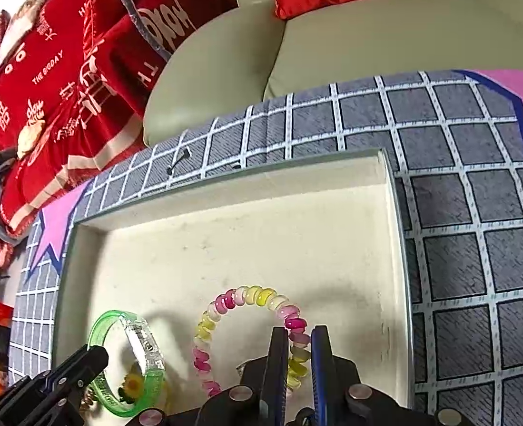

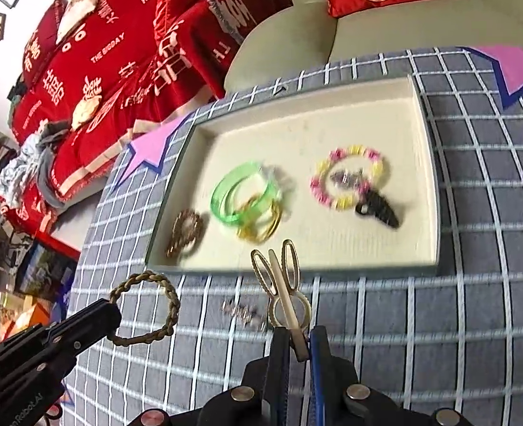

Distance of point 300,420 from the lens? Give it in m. approximately 0.181 meters
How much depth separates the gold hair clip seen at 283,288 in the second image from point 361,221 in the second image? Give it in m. approximately 0.107 meters
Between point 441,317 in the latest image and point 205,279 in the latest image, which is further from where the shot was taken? point 205,279 in the latest image
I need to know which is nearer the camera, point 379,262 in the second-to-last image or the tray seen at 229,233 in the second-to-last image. point 379,262 in the second-to-last image
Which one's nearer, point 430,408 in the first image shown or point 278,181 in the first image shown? point 430,408 in the first image shown
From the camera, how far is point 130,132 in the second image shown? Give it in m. approximately 1.042 meters
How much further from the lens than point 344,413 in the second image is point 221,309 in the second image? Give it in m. approximately 0.204 meters
